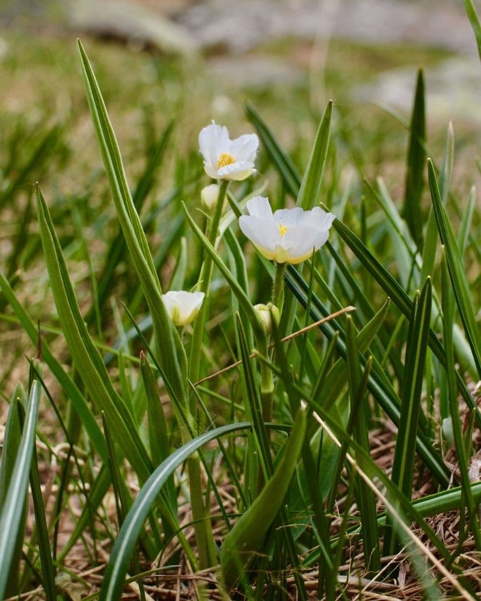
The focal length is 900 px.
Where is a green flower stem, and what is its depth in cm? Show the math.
Position in the image: (193, 370)
Edge pixels: (202, 568), (223, 181)
Apparent size = √((223 - 202)² + (568 - 181)²) = 388 px
True size ≈ 11.1 cm
Depth = focal length × true size / apparent size = 900 × 11.1 / 388 = 25.7 cm
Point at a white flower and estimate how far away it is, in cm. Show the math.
Position in the image: (285, 231)
Edge pixels: (238, 223), (327, 237)
Apparent size = √((327 - 238)² + (237 - 223)²) = 90 px
True size ≈ 2.2 cm
Depth = focal length × true size / apparent size = 900 × 2.2 / 90 = 22.0 cm
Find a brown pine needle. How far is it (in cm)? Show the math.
Position in the image: (282, 339)
Edge pixels: (195, 384), (355, 307)
Apparent size = √((355 - 195)² + (384 - 307)²) = 178 px
True size ≈ 4.7 cm
Depth = focal length × true size / apparent size = 900 × 4.7 / 178 = 23.8 cm
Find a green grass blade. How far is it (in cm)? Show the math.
Position in the image: (136, 235)
Edge pixels: (78, 43), (184, 399)
Apparent size = √((184 - 78)² + (399 - 43)²) = 371 px
True size ≈ 9.8 cm
Depth = focal length × true size / apparent size = 900 × 9.8 / 371 = 23.8 cm
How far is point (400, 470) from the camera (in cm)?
24.0
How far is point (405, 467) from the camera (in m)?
0.239
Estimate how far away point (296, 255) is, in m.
0.224
